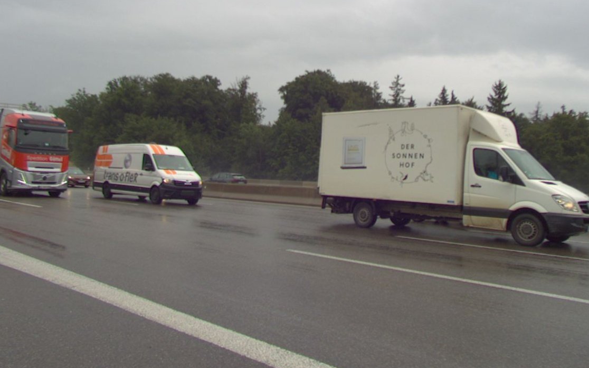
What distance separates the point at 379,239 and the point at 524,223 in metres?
3.98

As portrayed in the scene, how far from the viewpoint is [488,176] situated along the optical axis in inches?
473

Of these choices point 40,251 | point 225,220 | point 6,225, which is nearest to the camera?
point 6,225

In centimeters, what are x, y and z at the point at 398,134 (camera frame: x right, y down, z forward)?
(265, -123, 1337)

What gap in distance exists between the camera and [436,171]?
1263 centimetres

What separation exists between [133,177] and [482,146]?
15720 mm

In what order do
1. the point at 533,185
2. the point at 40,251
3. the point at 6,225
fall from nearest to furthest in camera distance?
the point at 533,185, the point at 6,225, the point at 40,251

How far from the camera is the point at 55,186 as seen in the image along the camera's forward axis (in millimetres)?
23951

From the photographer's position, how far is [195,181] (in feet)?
73.8

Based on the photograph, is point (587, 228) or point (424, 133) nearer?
point (587, 228)

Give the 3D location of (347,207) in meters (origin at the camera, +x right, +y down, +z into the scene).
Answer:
(1.47, 0.62, 14.63)

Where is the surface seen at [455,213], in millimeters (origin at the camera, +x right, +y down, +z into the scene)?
(3890, 671, 12833)

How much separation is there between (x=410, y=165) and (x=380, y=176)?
0.95 metres

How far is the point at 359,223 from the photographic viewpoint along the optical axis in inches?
566

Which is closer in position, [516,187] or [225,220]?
[516,187]

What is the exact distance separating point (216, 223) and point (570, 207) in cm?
851

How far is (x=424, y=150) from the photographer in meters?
12.9

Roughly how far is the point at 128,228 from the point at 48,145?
15030 millimetres

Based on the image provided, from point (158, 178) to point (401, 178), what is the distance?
1174 cm

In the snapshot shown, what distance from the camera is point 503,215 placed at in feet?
39.1

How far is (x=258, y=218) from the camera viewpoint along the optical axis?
16262 millimetres

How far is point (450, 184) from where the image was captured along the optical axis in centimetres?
1254

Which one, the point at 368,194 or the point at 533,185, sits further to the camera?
the point at 368,194
